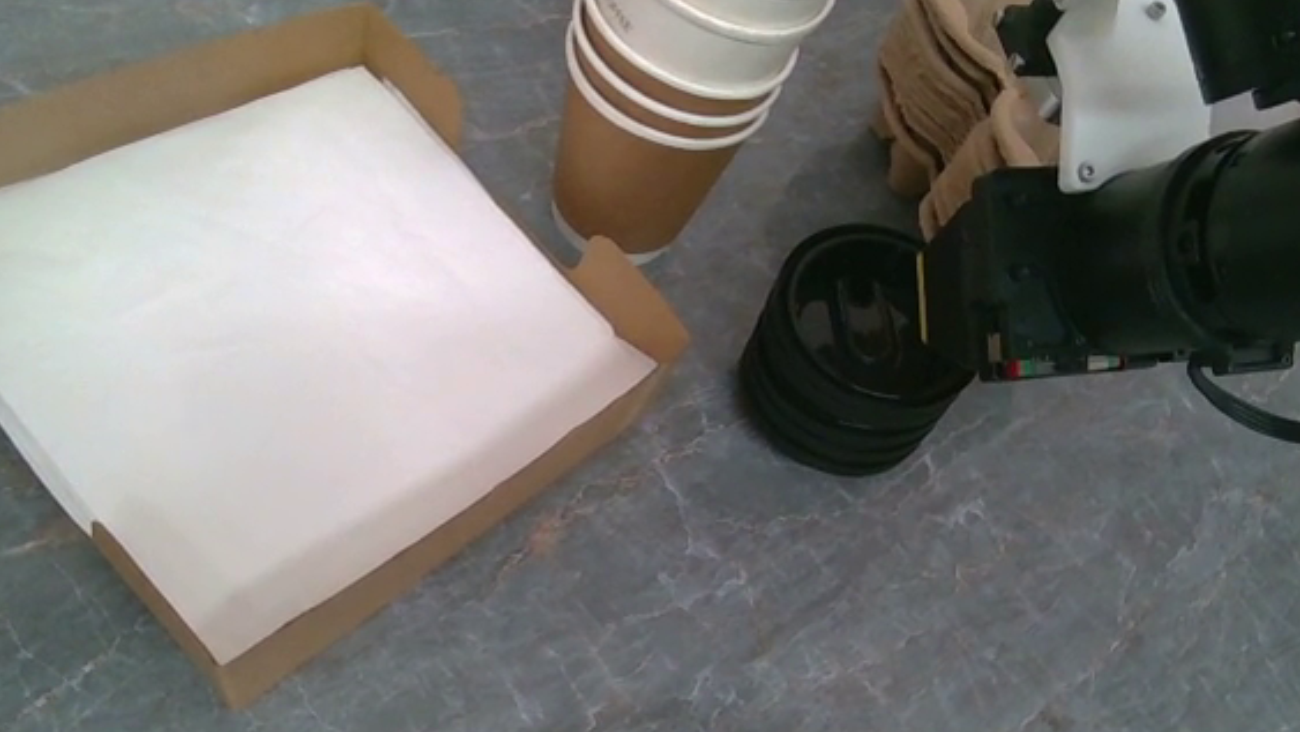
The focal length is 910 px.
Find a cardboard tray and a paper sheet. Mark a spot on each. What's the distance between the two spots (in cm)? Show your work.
Cardboard tray: at (19, 142), depth ≈ 32.1 cm
Paper sheet: at (259, 335), depth ≈ 33.1 cm
Difference across the image ≈ 10.7 cm
Depth difference = 33.1 - 32.1 = 1.0 cm
Total distance = √(difference across the image² + depth difference²) = √(10.7² + 1.0²) = 10.7 cm
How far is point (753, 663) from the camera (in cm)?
36.7
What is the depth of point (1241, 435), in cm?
51.9
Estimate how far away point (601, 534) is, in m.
0.372
